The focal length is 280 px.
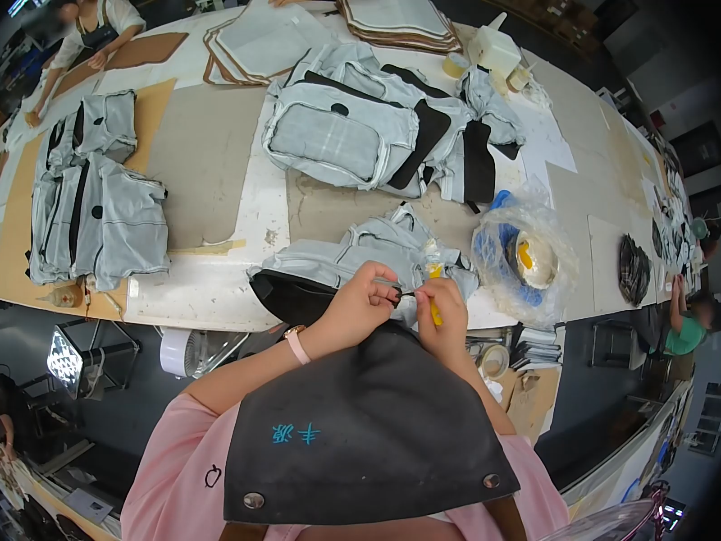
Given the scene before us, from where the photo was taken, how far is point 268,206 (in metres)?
0.613

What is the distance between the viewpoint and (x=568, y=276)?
0.552 m

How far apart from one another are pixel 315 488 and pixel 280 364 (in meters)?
0.158

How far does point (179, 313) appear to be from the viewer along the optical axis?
54.3 cm

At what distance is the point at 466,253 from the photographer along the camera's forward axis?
0.628 metres

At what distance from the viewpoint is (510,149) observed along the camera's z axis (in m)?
0.730

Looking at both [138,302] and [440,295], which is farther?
[138,302]

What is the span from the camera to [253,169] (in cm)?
61.6

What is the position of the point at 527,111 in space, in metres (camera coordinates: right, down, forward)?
(0.646, -0.603, 0.787)

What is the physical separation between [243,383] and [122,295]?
1.761 ft

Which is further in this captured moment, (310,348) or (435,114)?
(435,114)

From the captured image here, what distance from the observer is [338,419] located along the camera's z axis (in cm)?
20.0

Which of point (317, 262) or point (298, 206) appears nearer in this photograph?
point (317, 262)

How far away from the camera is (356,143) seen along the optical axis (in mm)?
523

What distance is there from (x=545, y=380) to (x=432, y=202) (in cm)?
65.7

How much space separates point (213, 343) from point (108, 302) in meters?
0.403

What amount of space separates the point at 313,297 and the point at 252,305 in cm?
20.7

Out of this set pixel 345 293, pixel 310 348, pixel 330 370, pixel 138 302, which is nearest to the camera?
pixel 330 370

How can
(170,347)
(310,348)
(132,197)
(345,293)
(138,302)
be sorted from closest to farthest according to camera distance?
1. (310,348)
2. (345,293)
3. (132,197)
4. (138,302)
5. (170,347)

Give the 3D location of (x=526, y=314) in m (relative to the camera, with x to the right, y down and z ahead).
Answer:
(0.460, 0.117, 0.661)

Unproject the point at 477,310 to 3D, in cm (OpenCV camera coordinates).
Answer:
(30.0, 10.0, 65.9)

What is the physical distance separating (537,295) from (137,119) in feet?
4.451

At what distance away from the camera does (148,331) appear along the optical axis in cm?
118.0
